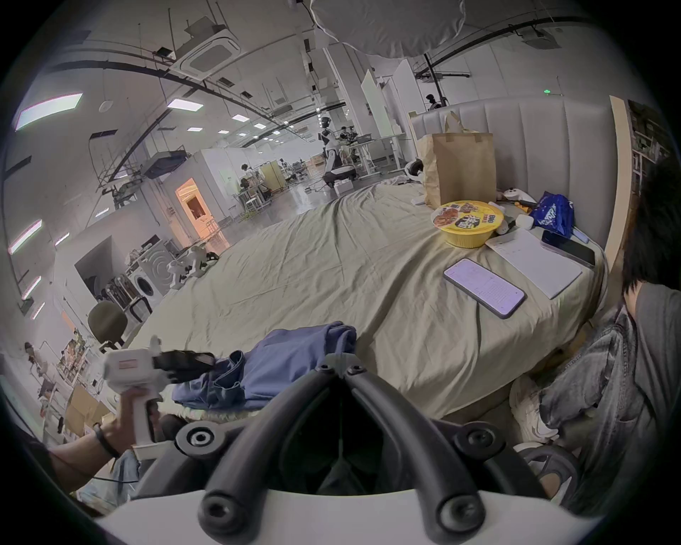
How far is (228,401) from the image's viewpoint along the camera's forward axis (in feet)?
0.883

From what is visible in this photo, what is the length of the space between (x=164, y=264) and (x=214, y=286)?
2371 millimetres

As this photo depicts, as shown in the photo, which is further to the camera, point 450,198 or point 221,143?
point 221,143

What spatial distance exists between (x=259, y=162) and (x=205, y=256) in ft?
22.256

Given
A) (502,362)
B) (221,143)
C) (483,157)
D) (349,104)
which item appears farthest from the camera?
(221,143)

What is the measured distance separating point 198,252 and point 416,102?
10.091 ft

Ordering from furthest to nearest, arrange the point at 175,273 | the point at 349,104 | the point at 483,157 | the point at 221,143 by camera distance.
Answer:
the point at 221,143
the point at 349,104
the point at 175,273
the point at 483,157

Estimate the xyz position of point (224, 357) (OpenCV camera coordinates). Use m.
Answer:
(-0.276, 0.199, 0.402)

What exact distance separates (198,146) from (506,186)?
28.522 feet

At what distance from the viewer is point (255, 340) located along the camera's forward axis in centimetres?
41.7

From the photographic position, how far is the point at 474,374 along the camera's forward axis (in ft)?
0.760

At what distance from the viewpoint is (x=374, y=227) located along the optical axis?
2.185 ft

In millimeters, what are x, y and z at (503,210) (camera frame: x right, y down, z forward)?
(440, -168, 411)

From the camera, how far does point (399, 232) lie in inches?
22.78

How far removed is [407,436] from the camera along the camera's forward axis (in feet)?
0.156

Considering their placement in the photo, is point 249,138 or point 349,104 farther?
point 249,138

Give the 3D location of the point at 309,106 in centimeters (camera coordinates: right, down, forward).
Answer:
(-113.1, -596.0, 560.1)

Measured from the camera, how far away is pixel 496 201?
0.515m

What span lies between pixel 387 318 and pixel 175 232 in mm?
8445

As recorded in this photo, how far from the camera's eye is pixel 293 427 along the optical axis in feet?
0.177

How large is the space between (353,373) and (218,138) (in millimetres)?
8586

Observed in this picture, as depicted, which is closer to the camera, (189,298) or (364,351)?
(364,351)

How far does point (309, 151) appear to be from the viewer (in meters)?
6.314
